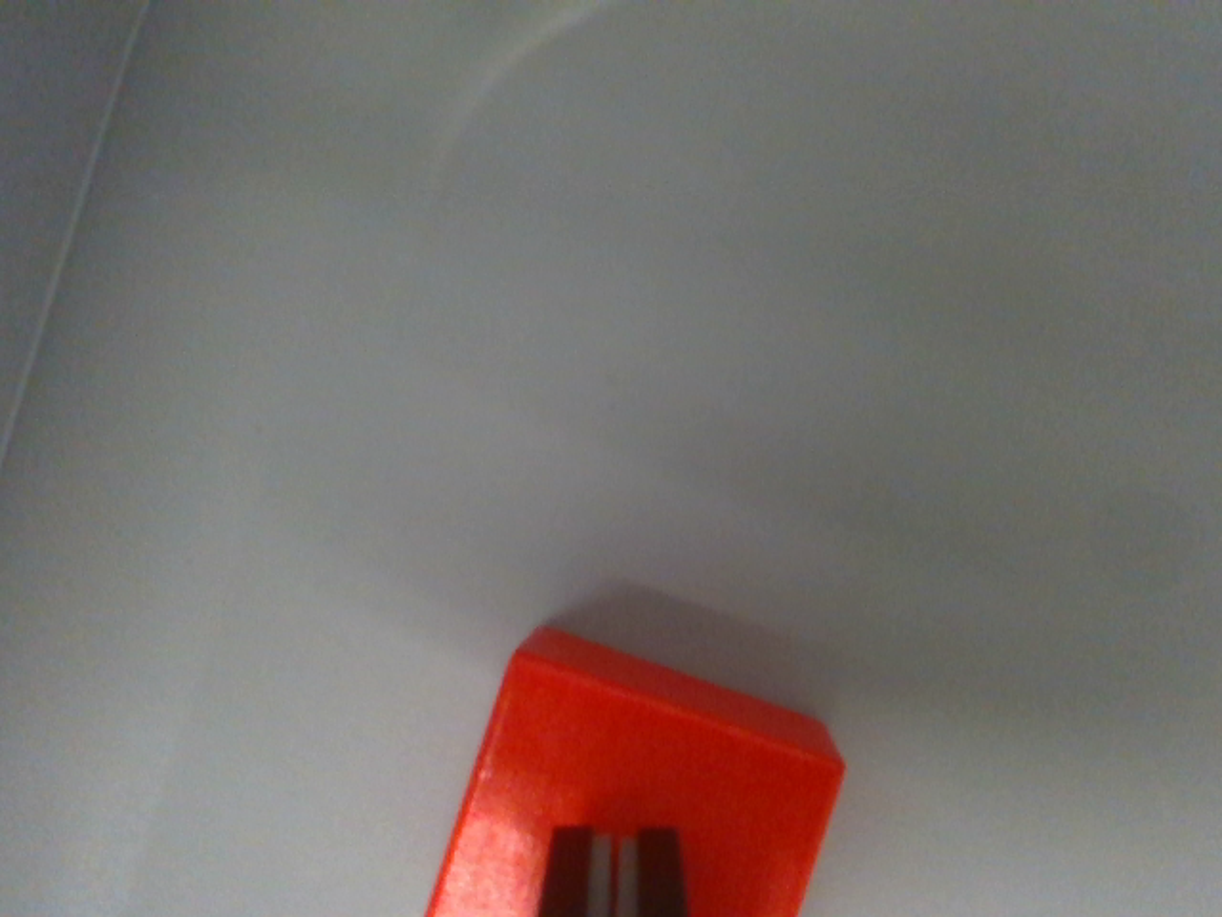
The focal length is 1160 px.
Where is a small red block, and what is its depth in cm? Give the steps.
Position in the image: (617, 744)
Edges: (476, 767), (808, 876)
Span in the image = sqrt((808 - 476)^2 + (876 - 767)^2) = 349 px
Real span: about 4.3 cm
Distance = focal length * real span / span in the image = 1160 * 4.3 / 349 = 14.3 cm
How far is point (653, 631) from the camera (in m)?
0.167
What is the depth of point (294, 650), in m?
0.170
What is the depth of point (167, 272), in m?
0.169
